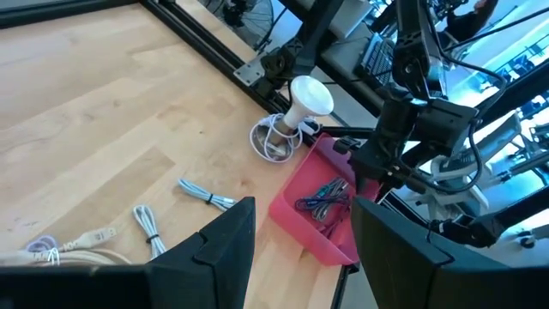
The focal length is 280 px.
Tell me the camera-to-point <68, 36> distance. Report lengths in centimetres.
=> 50.6 centimetres
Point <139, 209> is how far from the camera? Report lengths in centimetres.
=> 40.4 centimetres
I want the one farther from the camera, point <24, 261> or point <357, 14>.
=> point <357, 14>
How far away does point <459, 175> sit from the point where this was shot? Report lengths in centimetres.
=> 200.4 centimetres
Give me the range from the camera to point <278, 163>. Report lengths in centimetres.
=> 62.1 centimetres
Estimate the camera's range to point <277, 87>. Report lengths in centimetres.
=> 68.2 centimetres
